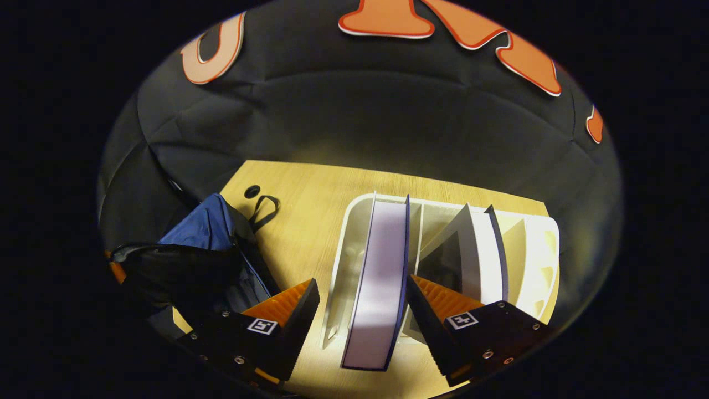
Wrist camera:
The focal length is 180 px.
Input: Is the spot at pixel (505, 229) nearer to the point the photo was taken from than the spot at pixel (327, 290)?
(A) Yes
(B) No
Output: A
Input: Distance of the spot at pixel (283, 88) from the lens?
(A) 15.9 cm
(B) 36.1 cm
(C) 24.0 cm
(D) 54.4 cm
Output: C
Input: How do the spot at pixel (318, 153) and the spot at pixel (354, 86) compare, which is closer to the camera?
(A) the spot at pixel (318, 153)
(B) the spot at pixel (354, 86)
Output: B
